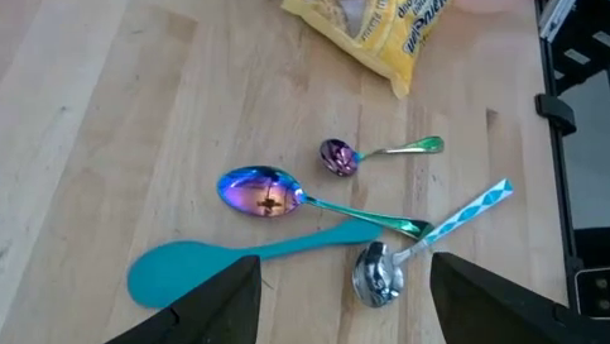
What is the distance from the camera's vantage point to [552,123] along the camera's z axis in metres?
0.447

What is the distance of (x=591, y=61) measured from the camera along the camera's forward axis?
2.117 feet

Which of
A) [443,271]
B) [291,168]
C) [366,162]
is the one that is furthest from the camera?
[366,162]

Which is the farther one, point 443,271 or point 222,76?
point 222,76

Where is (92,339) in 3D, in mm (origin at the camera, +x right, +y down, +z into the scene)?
(-113, 89, 210)

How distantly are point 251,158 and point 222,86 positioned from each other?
0.190ft

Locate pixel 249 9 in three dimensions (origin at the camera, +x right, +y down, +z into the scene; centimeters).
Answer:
(-4.4, -12.9, 33.3)

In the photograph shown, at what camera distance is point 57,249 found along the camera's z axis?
21.9cm

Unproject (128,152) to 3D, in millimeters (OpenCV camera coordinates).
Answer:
(-110, -12, 254)

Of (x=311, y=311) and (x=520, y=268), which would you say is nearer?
(x=311, y=311)

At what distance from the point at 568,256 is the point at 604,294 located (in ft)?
0.166

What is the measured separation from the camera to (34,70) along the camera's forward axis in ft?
0.818

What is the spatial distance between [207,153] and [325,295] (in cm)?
12.3

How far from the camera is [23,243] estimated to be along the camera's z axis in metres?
0.214

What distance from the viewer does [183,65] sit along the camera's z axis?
0.956 ft

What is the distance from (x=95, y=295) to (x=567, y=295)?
386 millimetres

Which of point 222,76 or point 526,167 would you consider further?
point 526,167

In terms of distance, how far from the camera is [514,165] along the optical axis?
1.302 feet

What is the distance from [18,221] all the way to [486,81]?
0.417 metres

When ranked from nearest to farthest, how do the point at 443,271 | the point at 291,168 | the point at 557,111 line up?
the point at 443,271 → the point at 291,168 → the point at 557,111

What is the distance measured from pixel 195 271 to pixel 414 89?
0.837 feet

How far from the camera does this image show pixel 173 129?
27.1cm

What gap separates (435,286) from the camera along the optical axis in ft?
0.341
